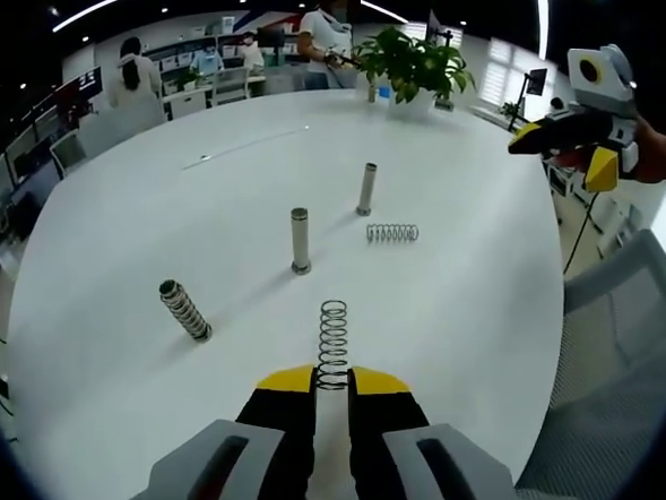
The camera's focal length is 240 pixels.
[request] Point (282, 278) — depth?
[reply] 19.2cm
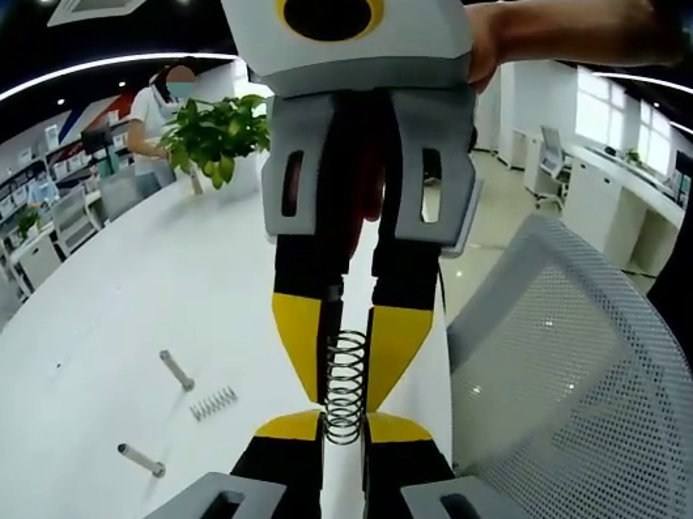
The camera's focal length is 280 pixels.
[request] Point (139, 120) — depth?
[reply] 94.3cm
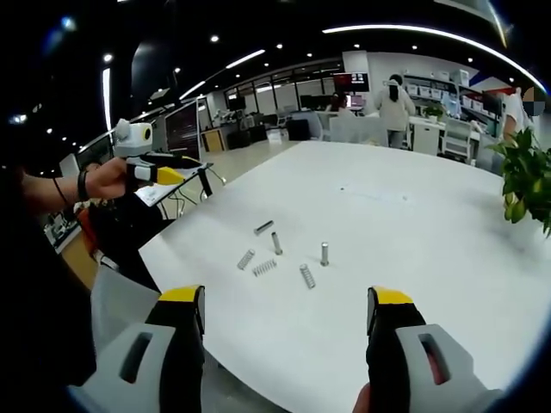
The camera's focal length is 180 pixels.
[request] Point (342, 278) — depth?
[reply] 31.8cm
